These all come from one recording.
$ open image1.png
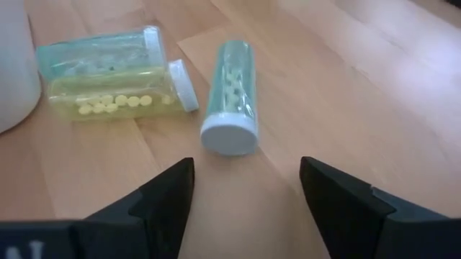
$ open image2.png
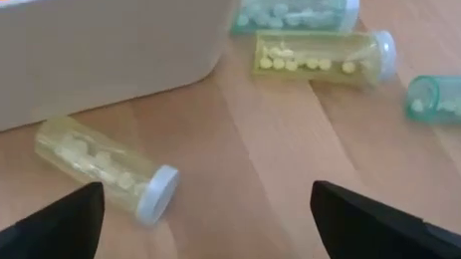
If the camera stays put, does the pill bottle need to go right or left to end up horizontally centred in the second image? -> Left
